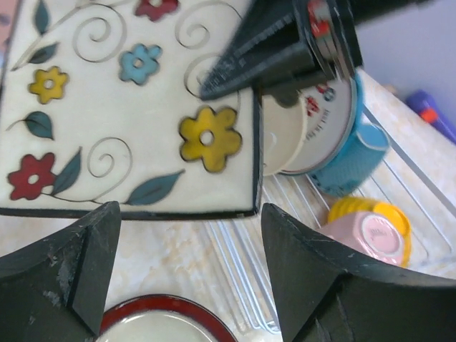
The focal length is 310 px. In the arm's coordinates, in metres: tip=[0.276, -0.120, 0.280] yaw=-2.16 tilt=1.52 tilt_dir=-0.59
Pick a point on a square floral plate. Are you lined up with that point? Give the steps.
Square floral plate: pixel (108, 132)
Where the gripper would land if it went straight down: (149, 322)
Offset right in the picture ≈ -0.054 m
Offset up in the picture ≈ 0.089 m
Picture right, in the arm's axes = (cos(yaw), sin(yaw)) = (cos(-2.16), sin(-2.16)) = (-0.556, -0.831)
Picture up, in the arm's axes = (-sin(yaw), cos(yaw)) = (0.831, -0.556)
Move = offset right * picture right + offset up * picture up = -0.054 * (-0.556, -0.831) + 0.089 * (0.831, -0.556) = (0.104, -0.005) m
Goal = tip + move = (0.276, -0.120) + (0.104, -0.005) = (0.380, -0.125) m
Length of the move = sqrt(0.104^2 + (-0.005)^2) = 0.104 m
Lined up (within 0.02 m)? 0.104 >= 0.02, so no
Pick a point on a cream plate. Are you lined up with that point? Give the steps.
Cream plate: pixel (285, 121)
Where the gripper would land if it went straight down: (149, 322)
Offset right in the picture ≈ 0.164 m
Offset up in the picture ≈ 0.248 m
Picture right, in the arm's axes = (cos(yaw), sin(yaw)) = (cos(-2.16), sin(-2.16)) = (-0.556, -0.831)
Picture up, in the arm's axes = (-sin(yaw), cos(yaw)) = (0.831, -0.556)
Move = offset right * picture right + offset up * picture up = 0.164 * (-0.556, -0.831) + 0.248 * (0.831, -0.556) = (0.115, -0.274) m
Goal = tip + move = (0.276, -0.120) + (0.115, -0.274) = (0.391, -0.394) m
Length of the move = sqrt(0.115^2 + (-0.274)^2) = 0.297 m
Lined up (within 0.02 m)? 0.297 >= 0.02, so no
